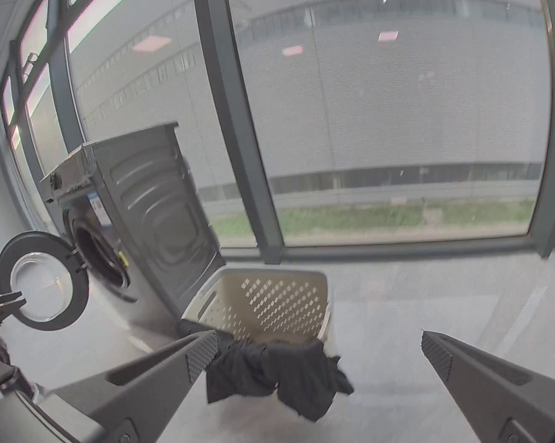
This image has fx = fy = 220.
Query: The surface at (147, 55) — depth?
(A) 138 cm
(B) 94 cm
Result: (B)
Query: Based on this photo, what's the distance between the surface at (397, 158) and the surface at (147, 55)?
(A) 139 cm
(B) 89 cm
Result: (A)
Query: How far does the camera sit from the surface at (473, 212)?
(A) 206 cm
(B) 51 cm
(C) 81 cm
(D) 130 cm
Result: (C)
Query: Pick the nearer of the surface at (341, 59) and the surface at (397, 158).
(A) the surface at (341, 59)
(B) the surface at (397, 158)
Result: (A)
